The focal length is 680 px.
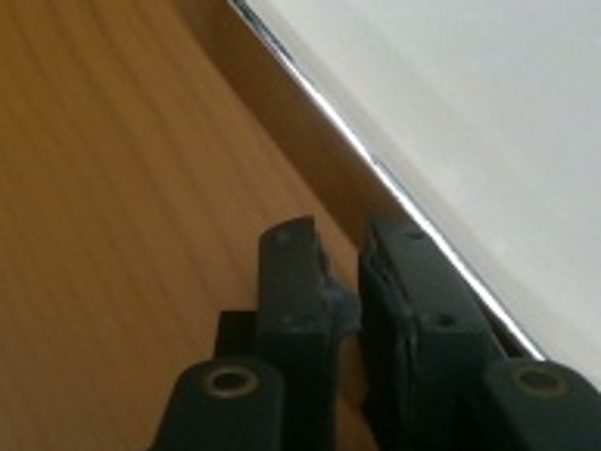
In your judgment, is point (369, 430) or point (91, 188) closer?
point (369, 430)

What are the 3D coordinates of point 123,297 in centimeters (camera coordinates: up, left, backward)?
(-1.4, 3.4, -13.0)

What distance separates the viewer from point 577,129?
13.1 cm

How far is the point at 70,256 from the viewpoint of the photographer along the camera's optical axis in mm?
134

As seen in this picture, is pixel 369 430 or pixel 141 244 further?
pixel 141 244

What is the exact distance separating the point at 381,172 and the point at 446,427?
0.056m

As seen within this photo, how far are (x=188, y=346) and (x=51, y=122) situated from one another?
0.061 m

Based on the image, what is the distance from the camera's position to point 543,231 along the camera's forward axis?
0.406 feet

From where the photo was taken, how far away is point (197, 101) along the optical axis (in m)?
0.145

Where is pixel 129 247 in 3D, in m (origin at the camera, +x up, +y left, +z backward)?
(-0.004, 0.034, -0.134)

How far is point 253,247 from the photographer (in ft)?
0.427

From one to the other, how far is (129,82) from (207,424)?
10.5 cm

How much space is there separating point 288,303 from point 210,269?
52 millimetres

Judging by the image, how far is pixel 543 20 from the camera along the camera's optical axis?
14.2 centimetres

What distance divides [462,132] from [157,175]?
6.2 cm

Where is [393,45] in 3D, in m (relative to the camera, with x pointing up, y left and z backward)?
(0.038, -0.020, -0.144)

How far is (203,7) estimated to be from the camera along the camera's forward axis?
0.508 ft

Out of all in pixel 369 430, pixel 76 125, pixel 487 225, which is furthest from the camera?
pixel 76 125

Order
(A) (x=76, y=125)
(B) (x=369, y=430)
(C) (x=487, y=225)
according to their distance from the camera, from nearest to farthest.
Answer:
(B) (x=369, y=430), (C) (x=487, y=225), (A) (x=76, y=125)

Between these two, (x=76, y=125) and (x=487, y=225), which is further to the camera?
(x=76, y=125)

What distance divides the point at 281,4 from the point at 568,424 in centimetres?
11.4

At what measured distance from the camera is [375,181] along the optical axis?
0.412 ft

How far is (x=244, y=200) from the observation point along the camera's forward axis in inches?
5.29
